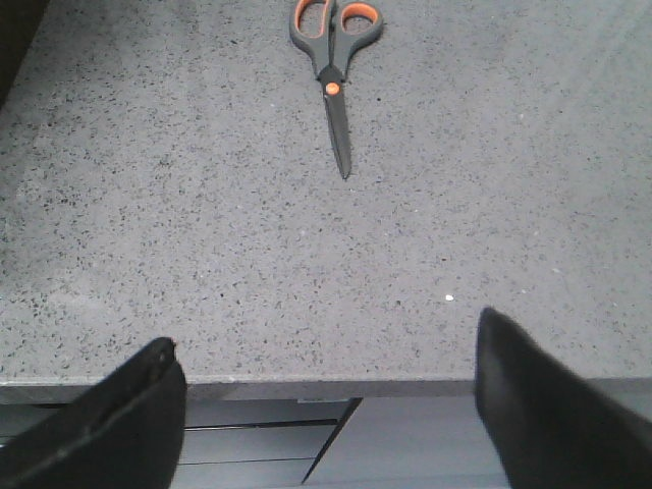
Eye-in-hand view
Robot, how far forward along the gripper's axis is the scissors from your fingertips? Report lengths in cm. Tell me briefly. 33 cm from the fingertips.
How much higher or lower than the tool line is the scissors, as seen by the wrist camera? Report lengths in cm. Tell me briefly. Target offset 7 cm up.
